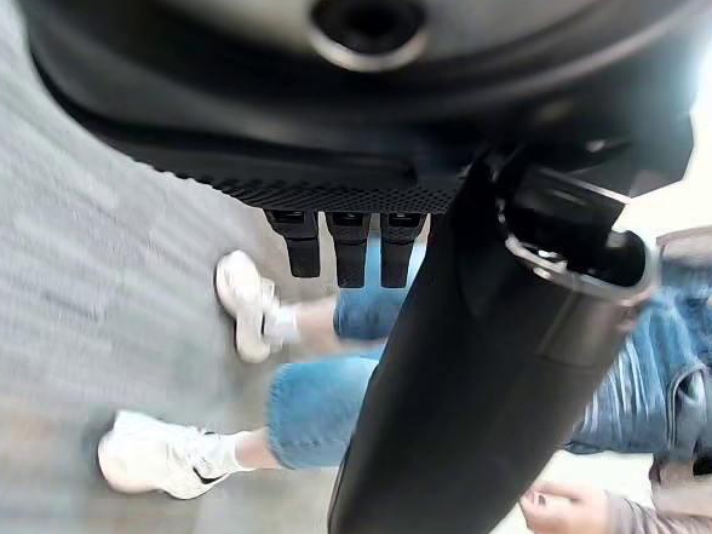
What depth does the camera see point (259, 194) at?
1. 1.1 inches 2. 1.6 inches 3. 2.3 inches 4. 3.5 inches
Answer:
4. 3.5 inches
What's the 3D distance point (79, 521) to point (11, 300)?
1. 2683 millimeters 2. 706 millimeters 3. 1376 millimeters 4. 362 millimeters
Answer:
4. 362 millimeters
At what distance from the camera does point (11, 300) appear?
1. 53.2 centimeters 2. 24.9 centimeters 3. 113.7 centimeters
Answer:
1. 53.2 centimeters
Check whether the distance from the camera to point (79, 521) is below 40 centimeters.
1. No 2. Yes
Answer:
1. No
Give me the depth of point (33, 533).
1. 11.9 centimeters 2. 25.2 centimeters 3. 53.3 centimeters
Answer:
3. 53.3 centimeters
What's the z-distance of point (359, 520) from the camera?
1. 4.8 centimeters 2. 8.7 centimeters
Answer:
2. 8.7 centimeters
